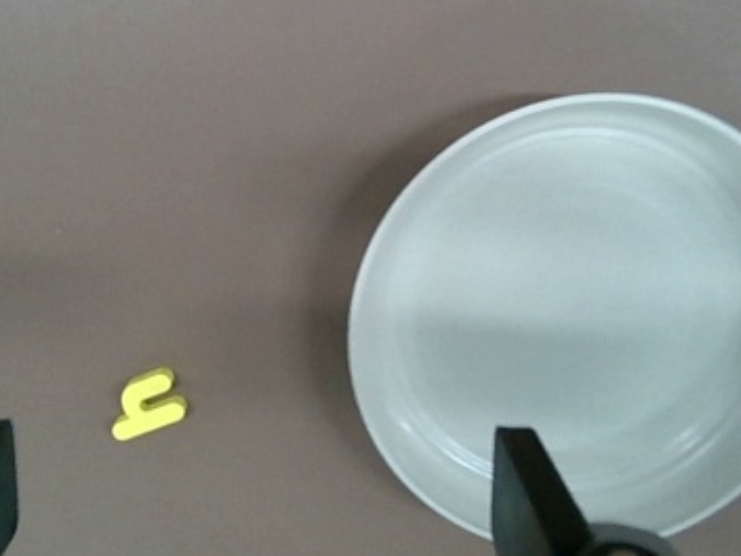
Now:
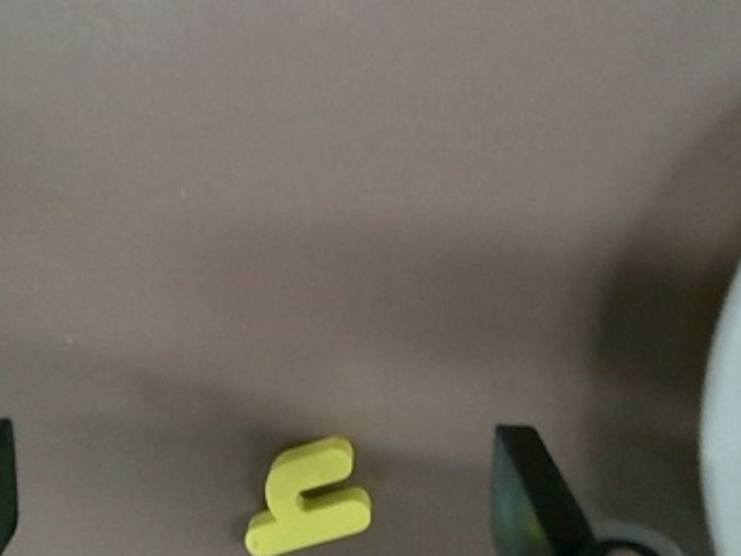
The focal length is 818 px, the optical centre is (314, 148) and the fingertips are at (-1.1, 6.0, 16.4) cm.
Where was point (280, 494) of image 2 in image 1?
[130, 402]
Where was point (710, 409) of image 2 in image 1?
[353, 308]
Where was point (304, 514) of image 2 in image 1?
[145, 413]
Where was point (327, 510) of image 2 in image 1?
[158, 410]
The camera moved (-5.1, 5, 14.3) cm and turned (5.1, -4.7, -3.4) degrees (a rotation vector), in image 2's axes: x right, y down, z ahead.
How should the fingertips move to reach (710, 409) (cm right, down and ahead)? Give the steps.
Match in image 1: (353, 308)
Lens distortion: small
With the camera's turn undone = (353, 308) rotated by (-5.1, 4.7, 3.4) degrees = (410, 391)
Parallax in x = 410 − 710 = -300 px
Pixels from centre = 410 − 314 = 96 px
Depth = (focal length × move right − pixels from centre × move ahead) ÷ parallax = (818 × (-5.1) − 96 × 14.3) ÷ (-300) = (-4171.8 − 1372.8) ÷ (-300) = -5544.6 ÷ (-300) = 18.5 cm
Right of the camera = (x − centre x) × depth ÷ focal length = (710 − 314) × 18.5 ÷ 818 = 9.0 cm
Down from the camera = (y − centre y) × depth ÷ focal length = (409 − 148) × 18.5 ÷ 818 = 5.9 cm
From the fingertips = (right, down, depth) − fingertips = (9.0, 5.9, 18.5) − (-1.1, 6.0, 16.4) = (10.1, -0.1, 2.1) cm
Between the fingers? no
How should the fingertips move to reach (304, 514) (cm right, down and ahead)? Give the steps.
Match in image 1: (145, 413)
Lens distortion: small
With the camera's turn undone = (145, 413) rotated by (-5.1, 4.7, 3.4) degrees = (192, 483)
Parallax in x = 192 − 304 = -112 px
Pixels from centre = 192 − 314 = -122 px
Depth = (focal length × move right − pixels from centre × move ahead) ÷ parallax = (818 × (-5.1) − (-122) × 14.3) ÷ (-112) = (-4171.8 − (-1744.6)) ÷ (-112) = -2427.2 ÷ (-112) = 21.7 cm
Right of the camera = (x − centre x) × depth ÷ focal length = (304 − 314) × 21.7 ÷ 818 = -0.3 cm
Down from the camera = (y − centre y) × depth ÷ focal length = (514 − 148) × 21.7 ÷ 818 = 9.7 cm
From the fingertips = (right, down, depth) − fingertips = (-0.3, 9.7, 21.7) − (-1.1, 6.0, 16.4) = (0.8, 3.7, 5.3) cm
Between the fingers? no
